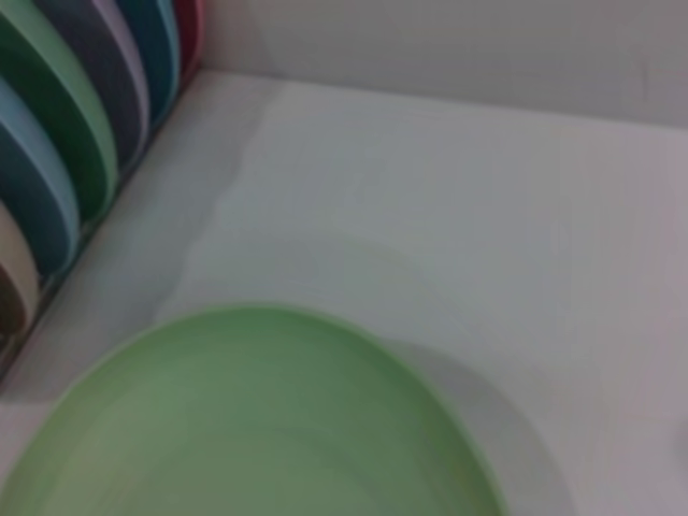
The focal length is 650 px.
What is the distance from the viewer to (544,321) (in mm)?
291

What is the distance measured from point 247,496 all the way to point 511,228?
17.4 centimetres

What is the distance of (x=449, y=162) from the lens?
1.156 feet

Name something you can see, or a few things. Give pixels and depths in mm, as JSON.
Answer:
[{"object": "plate", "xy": [246, 430], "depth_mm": 267}]

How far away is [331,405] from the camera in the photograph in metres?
0.264

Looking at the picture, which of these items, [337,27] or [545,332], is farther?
[337,27]

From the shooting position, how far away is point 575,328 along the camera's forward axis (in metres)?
0.287

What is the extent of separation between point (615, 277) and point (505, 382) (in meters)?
0.071

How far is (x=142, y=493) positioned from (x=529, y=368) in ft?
0.548

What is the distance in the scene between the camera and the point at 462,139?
1.178ft

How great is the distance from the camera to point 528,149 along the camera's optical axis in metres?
0.345

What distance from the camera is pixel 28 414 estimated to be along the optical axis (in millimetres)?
322

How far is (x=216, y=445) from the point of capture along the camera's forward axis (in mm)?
266

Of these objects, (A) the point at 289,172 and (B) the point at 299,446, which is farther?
(A) the point at 289,172

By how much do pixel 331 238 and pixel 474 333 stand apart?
9.3 centimetres

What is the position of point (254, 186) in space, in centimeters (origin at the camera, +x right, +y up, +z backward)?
(-5.6, 4.2, -37.3)

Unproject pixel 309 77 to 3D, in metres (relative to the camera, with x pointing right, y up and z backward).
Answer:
(-0.026, 0.113, -0.406)

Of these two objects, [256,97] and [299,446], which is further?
[256,97]
